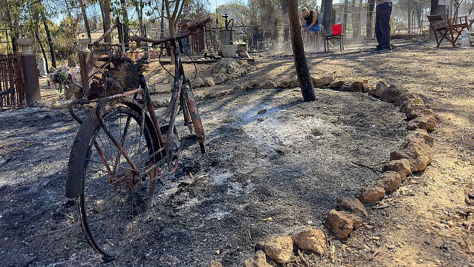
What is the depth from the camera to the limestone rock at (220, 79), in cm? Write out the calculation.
Opposite edges: (212, 77), (227, 77)
Real size across the line of sight ≈ 36.5 cm
Apparent size = 227 - 212 = 15 px
Focal length ≈ 380 px
Distance = focal length * real size / apparent size = 380 * 36.5 / 15 = 924.7 cm
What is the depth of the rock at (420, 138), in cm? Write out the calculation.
Opposite edges: (402, 144), (433, 145)
Real size across the line of sight ≈ 29.0 cm
Apparent size = sqrt((433 - 402)^2 + (145 - 144)^2) = 31 px
Distance = focal length * real size / apparent size = 380 * 29.0 / 31 = 355.5 cm
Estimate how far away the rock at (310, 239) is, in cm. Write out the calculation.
Opposite edges: (293, 240), (327, 240)
Real size across the line of sight ≈ 19.8 cm
Apparent size = 327 - 293 = 34 px
Distance = focal length * real size / apparent size = 380 * 19.8 / 34 = 221.3 cm
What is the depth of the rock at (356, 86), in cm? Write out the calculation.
Opposite edges: (349, 86), (364, 86)
Real size across the line of sight ≈ 24.0 cm
Apparent size = 364 - 349 = 15 px
Distance = focal length * real size / apparent size = 380 * 24.0 / 15 = 608.0 cm
